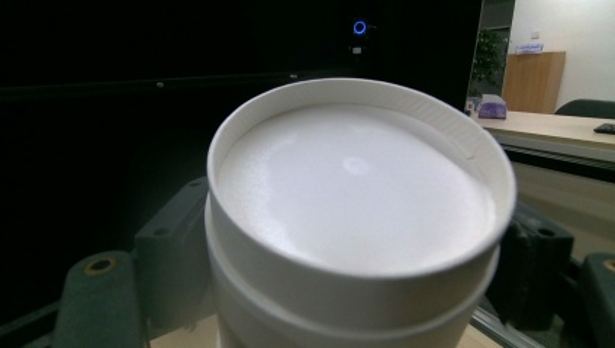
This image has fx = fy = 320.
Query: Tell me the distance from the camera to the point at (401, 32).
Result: About 120 cm.
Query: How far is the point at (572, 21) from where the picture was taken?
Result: About 326 cm.
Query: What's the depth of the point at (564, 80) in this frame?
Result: About 335 cm.
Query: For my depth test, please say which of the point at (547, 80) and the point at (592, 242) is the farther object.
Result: The point at (547, 80).
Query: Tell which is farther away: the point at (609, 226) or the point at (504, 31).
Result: The point at (504, 31).
